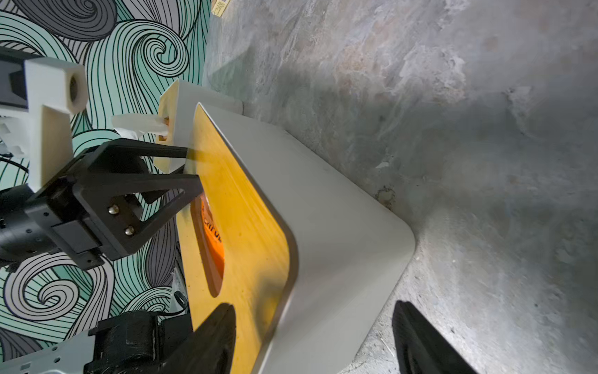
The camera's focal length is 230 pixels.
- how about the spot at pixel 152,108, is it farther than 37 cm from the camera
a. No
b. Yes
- b
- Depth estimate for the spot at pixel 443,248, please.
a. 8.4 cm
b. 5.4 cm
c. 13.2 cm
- c
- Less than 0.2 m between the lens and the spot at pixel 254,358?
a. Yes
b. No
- a
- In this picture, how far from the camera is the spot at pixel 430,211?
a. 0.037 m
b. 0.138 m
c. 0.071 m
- b
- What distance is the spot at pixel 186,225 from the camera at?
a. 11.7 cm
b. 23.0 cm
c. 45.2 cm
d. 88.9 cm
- b
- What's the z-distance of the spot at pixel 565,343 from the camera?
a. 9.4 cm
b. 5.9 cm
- a
